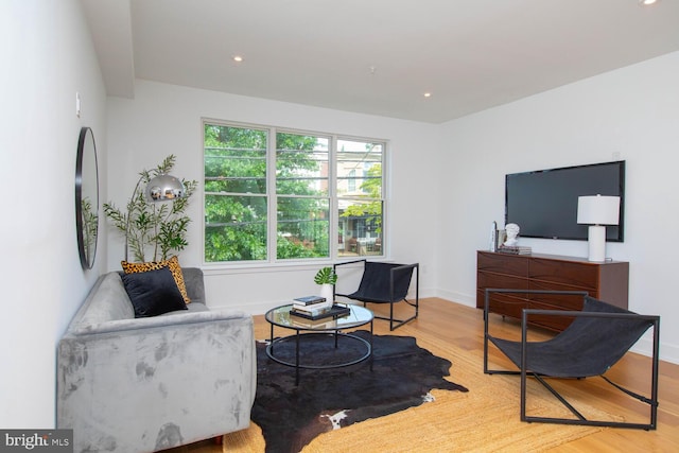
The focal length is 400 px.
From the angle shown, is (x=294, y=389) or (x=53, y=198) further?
(x=294, y=389)

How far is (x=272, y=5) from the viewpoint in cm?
281

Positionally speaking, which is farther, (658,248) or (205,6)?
(658,248)

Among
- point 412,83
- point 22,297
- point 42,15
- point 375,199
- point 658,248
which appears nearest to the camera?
point 22,297

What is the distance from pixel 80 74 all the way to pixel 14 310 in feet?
5.84

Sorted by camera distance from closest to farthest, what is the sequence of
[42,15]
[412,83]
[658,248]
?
1. [42,15]
2. [658,248]
3. [412,83]

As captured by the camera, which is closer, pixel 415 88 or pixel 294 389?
pixel 294 389

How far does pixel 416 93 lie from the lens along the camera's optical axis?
472cm

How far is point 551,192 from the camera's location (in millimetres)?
4488

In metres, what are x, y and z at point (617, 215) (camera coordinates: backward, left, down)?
(-3.77, -2.63, -0.10)

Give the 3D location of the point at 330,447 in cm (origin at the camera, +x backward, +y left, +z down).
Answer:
(-211, 5, 117)

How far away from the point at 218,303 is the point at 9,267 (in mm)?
3700

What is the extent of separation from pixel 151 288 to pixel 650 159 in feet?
14.7

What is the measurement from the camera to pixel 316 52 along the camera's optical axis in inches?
141

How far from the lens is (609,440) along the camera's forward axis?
86.7 inches

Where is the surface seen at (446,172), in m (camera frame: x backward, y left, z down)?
(-6.08, -1.62, -0.82)

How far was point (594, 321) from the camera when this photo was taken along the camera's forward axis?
2754 mm

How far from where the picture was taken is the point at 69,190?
6.89 ft

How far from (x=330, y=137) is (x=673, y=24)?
365 centimetres

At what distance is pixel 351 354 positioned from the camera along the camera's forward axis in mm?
3549

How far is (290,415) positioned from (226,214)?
294 centimetres

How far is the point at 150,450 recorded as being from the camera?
6.06 feet

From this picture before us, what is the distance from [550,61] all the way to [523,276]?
2.17m
